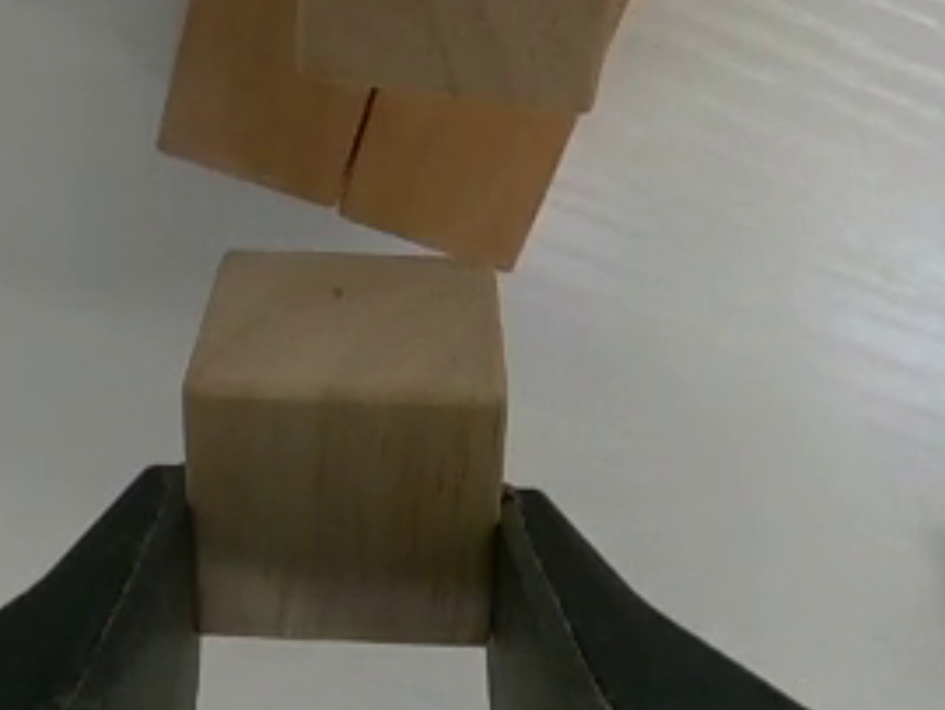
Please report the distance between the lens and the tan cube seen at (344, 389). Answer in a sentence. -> The camera is separated from the tan cube seen at (344, 389) by 12.7 centimetres.
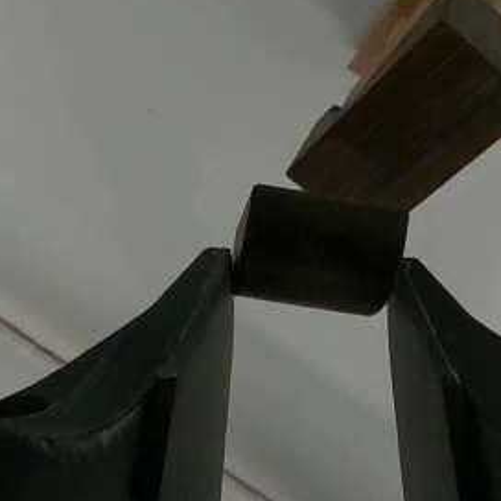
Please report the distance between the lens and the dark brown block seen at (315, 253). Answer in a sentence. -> The camera is separated from the dark brown block seen at (315, 253) by 13.4 centimetres.
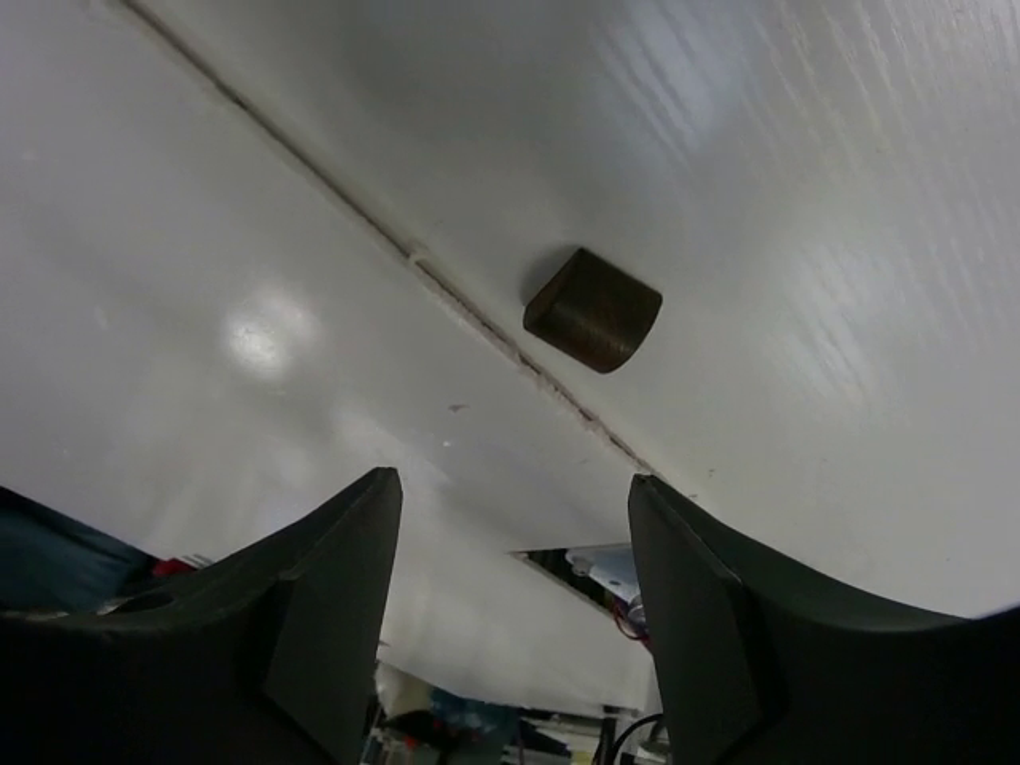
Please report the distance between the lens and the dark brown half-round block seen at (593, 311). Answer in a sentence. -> The camera is separated from the dark brown half-round block seen at (593, 311) by 17.8 centimetres.
